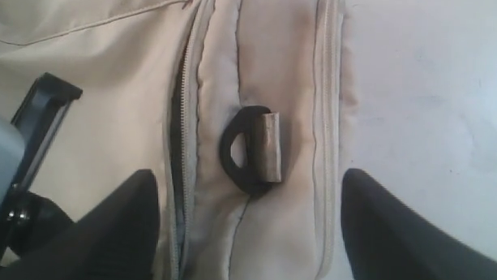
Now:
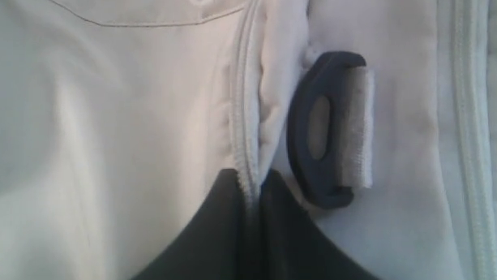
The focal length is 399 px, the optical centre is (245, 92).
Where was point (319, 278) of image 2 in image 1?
on the gripper
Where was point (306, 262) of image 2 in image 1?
on the gripper
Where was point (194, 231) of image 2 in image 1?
on the gripper
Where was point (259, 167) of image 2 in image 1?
moved
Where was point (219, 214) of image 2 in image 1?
on the gripper
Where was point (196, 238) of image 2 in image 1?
on the gripper
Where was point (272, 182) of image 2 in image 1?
on the gripper
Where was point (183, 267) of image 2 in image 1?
on the gripper
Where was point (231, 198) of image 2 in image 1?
on the gripper
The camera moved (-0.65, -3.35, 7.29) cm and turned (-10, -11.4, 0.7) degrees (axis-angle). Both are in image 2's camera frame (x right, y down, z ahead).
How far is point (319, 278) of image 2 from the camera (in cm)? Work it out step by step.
In image 1: it moves with the camera, so can't triangulate
Depth by eye ≈ 6.6 cm
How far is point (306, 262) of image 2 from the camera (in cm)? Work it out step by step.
In image 1: it moves with the camera, so can't triangulate
Depth by eye ≈ 7.2 cm
